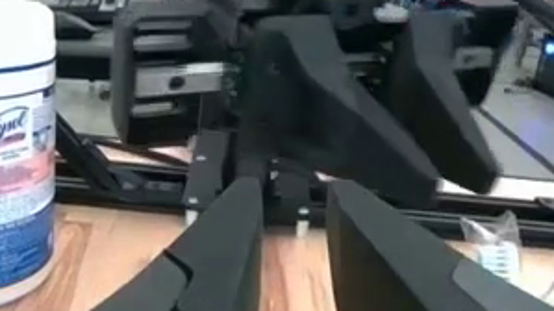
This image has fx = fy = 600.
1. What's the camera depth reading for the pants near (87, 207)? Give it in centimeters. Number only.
Pants not found.
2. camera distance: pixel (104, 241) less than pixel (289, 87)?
No.
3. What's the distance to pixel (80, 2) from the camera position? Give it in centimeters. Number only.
108.8
